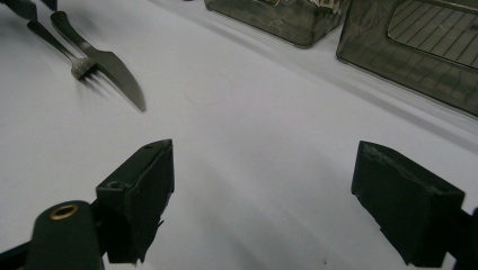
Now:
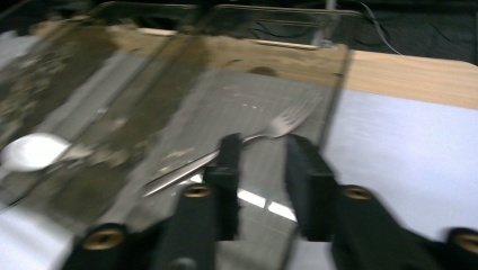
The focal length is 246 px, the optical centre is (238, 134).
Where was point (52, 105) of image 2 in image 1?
out of view
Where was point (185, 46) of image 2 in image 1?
out of view
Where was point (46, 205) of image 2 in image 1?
out of view
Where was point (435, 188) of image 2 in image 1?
out of view
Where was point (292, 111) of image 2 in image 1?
out of view
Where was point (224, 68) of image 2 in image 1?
out of view
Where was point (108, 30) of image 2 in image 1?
out of view
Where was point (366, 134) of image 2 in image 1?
out of view
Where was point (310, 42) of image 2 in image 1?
out of view
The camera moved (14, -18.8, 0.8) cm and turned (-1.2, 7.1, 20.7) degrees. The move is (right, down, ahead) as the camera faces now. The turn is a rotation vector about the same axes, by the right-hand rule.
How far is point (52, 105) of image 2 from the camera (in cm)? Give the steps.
In image 1: out of view, so can't triangulate
Depth by eye ≈ 31.6 cm
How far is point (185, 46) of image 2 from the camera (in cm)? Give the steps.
In image 1: out of view, so can't triangulate
Depth by eye ≈ 25.9 cm
